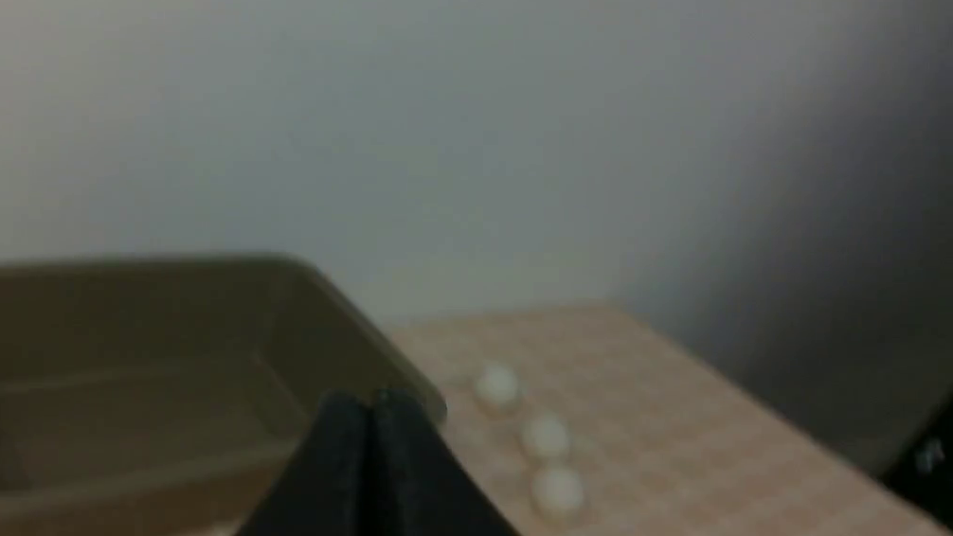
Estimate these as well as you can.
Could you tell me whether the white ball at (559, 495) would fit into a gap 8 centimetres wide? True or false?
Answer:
true
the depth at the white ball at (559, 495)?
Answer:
It's roughly 60.8 centimetres from the lens.
